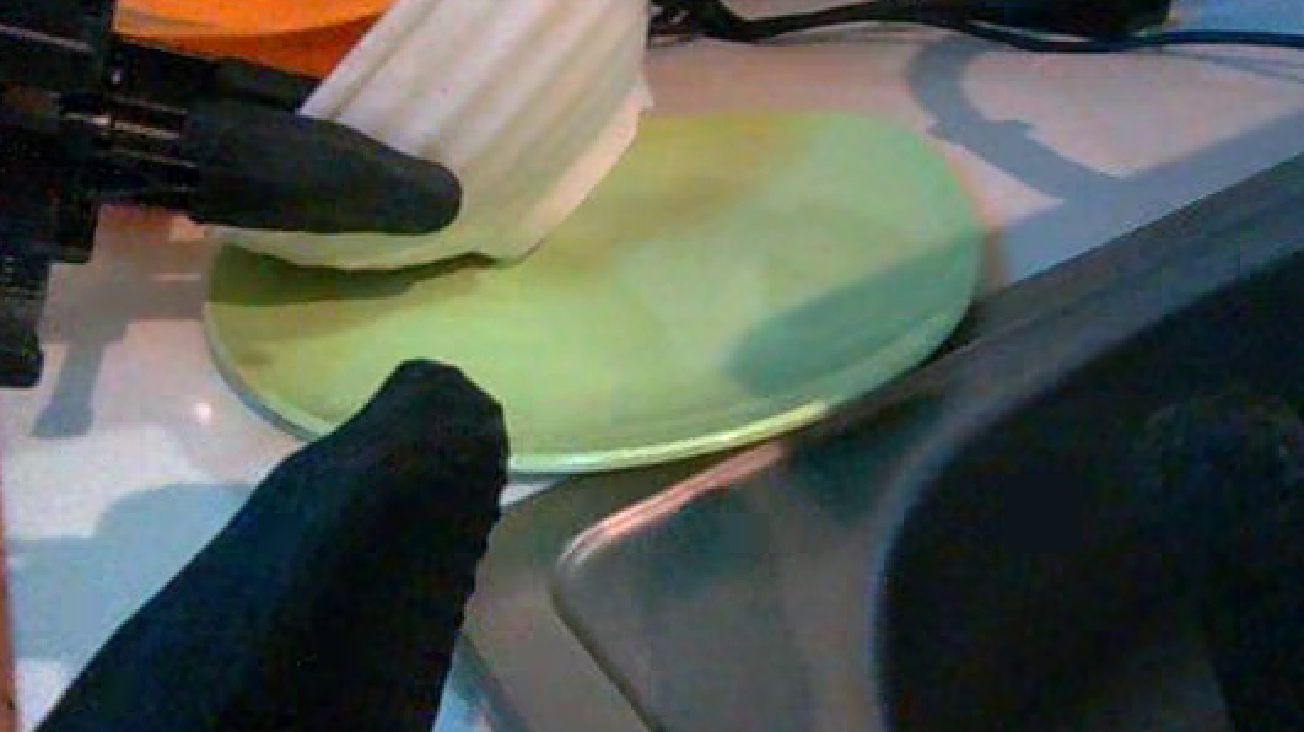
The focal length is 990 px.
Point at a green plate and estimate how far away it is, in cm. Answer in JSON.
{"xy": [760, 268], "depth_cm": 29.2}
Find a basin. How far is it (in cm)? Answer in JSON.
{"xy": [863, 681], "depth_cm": 17.5}
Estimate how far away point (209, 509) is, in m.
0.217
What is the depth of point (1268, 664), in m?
0.080
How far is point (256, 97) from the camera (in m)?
0.235
